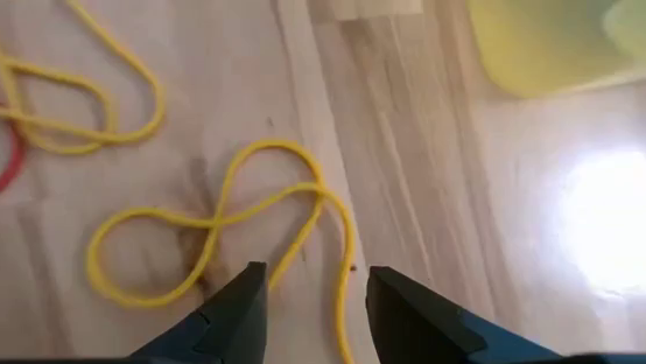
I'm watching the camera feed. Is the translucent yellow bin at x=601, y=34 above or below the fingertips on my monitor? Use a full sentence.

In the image, the translucent yellow bin at x=601, y=34 is above the fingertips.

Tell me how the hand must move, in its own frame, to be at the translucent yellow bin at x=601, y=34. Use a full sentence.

The displacement from the fingertips to the translucent yellow bin in the end-effector frame is 0.111 metres right, 0.069 metres up and 0.065 metres forward.

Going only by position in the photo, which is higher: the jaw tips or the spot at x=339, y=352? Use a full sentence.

In the photo, the jaw tips appear higher than the spot at x=339, y=352.

